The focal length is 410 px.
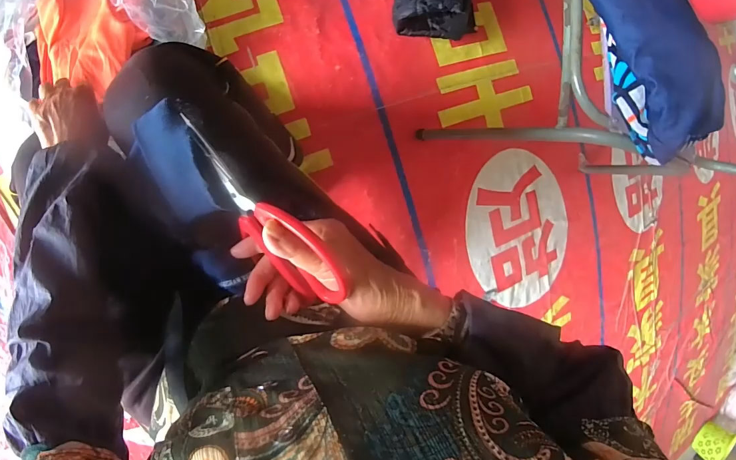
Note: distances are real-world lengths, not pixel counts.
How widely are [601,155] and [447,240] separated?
1.779 ft

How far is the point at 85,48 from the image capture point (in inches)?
20.43

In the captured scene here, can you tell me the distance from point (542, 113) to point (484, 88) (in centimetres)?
18.3

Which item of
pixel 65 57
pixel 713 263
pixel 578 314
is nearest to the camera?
pixel 65 57

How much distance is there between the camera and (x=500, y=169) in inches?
36.91

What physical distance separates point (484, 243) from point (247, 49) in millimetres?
692

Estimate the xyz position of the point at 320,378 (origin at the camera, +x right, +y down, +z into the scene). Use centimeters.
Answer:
(-3.0, 9.9, 25.6)

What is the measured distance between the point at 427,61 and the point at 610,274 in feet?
2.87

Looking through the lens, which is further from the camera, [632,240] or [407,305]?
[632,240]

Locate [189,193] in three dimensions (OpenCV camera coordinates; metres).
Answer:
(-0.140, -0.028, 0.299)

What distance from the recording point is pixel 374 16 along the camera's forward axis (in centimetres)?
78.3

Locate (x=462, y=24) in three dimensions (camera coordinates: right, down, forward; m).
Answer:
(0.207, -0.429, 0.769)

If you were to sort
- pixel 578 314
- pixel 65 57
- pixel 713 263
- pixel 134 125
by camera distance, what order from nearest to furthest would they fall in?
1. pixel 134 125
2. pixel 65 57
3. pixel 578 314
4. pixel 713 263

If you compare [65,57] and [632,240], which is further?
[632,240]

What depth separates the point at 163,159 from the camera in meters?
0.29

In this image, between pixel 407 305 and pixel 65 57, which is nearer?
pixel 407 305

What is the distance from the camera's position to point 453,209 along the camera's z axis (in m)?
0.92

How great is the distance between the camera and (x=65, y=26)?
499 mm

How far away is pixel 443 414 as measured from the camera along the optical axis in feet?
0.73

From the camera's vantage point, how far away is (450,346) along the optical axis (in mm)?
321

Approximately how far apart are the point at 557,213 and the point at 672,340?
102.6 centimetres

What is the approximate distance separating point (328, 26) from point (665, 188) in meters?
1.24

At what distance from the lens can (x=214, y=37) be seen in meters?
0.71
